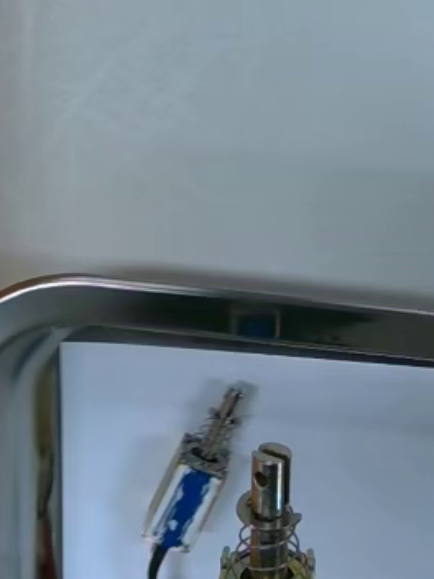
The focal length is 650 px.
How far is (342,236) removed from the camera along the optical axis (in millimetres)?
173

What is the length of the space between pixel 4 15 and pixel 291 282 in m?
0.096

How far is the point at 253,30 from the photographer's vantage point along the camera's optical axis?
15.9 centimetres

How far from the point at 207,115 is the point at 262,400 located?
3.16 inches

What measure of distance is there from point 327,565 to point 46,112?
0.522 feet

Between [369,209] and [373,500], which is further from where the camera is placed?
[373,500]

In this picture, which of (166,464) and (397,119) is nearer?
(397,119)

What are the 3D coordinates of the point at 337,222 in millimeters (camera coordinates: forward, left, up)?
(172, -33, 18)

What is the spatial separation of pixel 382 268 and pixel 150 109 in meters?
0.074

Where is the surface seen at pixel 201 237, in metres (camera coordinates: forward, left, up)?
(0.174, 0.004, 0.014)

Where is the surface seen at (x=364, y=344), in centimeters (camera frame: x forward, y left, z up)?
(15.1, -3.5, -1.3)

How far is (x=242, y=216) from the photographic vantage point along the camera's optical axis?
172 millimetres

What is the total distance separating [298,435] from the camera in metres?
0.190

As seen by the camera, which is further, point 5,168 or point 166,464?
point 166,464

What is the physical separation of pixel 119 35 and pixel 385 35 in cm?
6.5

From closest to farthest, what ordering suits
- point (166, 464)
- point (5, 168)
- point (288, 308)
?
point (288, 308)
point (5, 168)
point (166, 464)

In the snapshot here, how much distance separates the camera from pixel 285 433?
0.190 metres

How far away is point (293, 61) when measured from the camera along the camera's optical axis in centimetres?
16.1

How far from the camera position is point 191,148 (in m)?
0.168

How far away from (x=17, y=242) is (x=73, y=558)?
101 mm

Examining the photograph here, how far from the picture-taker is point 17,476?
0.181 metres

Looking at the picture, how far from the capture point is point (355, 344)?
0.497 feet

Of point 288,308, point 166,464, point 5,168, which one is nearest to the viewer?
point 288,308
